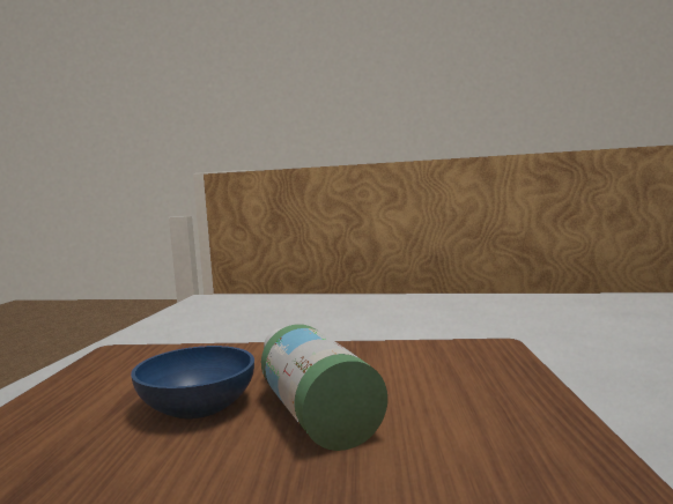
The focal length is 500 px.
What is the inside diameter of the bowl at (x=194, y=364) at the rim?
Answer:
roughly 86 millimeters
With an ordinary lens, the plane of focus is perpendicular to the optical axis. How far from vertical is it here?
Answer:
roughly 7 degrees
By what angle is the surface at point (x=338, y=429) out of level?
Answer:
roughly 90 degrees
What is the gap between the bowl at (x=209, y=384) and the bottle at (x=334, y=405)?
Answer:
roughly 5 millimeters
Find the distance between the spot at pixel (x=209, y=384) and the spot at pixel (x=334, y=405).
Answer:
roughly 91 millimeters
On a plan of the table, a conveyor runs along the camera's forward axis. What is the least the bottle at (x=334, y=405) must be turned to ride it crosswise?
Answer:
roughly 67 degrees
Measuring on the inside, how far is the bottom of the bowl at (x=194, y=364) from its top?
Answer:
roughly 29 millimeters
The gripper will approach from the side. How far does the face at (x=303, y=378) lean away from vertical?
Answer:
roughly 38 degrees
